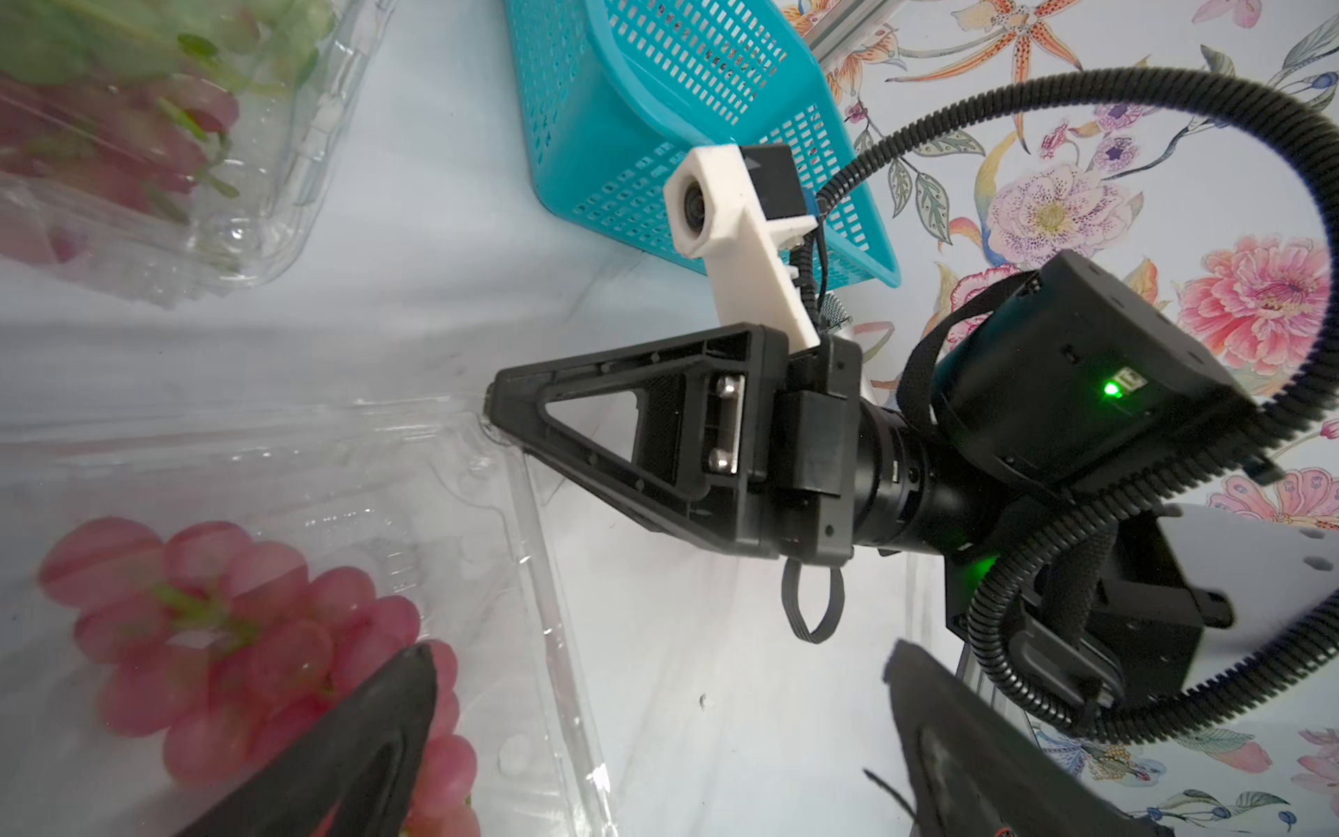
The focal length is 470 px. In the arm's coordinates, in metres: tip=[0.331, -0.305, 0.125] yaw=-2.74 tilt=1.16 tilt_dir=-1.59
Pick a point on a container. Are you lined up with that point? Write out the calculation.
Container: pixel (388, 486)
Where the gripper would land if lowered vertically: (442, 684)
Error right in the image ~ -0.035 m
Error up in the image ~ 0.061 m
Image right, in the arm's axes = (cos(yaw), sin(yaw)) = (cos(-2.74), sin(-2.74)) = (-0.920, -0.391)
Image up, in the arm's axes = (-sin(yaw), cos(yaw)) = (0.391, -0.920)
Move = error right * image right + error up * image up = -0.035 * (-0.920, -0.391) + 0.061 * (0.391, -0.920) = (0.056, -0.042) m
New position = tip + move = (0.331, -0.305) + (0.056, -0.042) = (0.387, -0.347) m
Distance to move = sqrt(0.056**2 + (-0.042)**2) = 0.070 m
Lined up (within 0.02 m)? 0.070 >= 0.02, so no
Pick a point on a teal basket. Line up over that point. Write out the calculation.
Teal basket: pixel (621, 134)
Where the gripper would land if lowered vertically: (442, 684)
Error right in the image ~ 0.000 m
Error up in the image ~ 0.204 m
Image right, in the arm's axes = (cos(yaw), sin(yaw)) = (cos(-2.74), sin(-2.74)) = (-0.920, -0.391)
Image up, in the arm's axes = (-sin(yaw), cos(yaw)) = (0.391, -0.920)
Move = error right * image right + error up * image up = 0.000 * (-0.920, -0.391) + 0.204 * (0.391, -0.920) = (0.080, -0.188) m
New position = tip + move = (0.331, -0.305) + (0.080, -0.188) = (0.411, -0.493) m
Distance to move = sqrt(0.080**2 + (-0.188)**2) = 0.204 m
Lined up already (within 0.02 m)? 0.204 >= 0.02, so no
